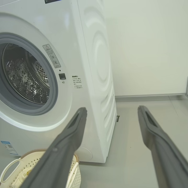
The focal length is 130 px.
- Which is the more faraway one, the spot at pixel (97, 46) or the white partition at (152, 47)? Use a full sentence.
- Between the spot at pixel (97, 46) and the white partition at (152, 47), the one lying at greater depth is the white partition at (152, 47).
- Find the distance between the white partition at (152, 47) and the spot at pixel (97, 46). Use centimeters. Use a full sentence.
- The real-world distance between the white partition at (152, 47) and the spot at pixel (97, 46) is approximately 57.3 cm.
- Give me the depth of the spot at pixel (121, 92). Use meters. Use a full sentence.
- The distance from the camera to the spot at pixel (121, 92) is 1.139 m.
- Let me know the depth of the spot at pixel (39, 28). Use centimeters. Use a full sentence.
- The distance from the camera to the spot at pixel (39, 28) is 41.3 cm.
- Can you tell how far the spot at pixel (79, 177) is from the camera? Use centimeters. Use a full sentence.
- From where the picture was taken, the spot at pixel (79, 177) is about 53.5 cm away.
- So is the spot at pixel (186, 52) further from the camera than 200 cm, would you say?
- No.
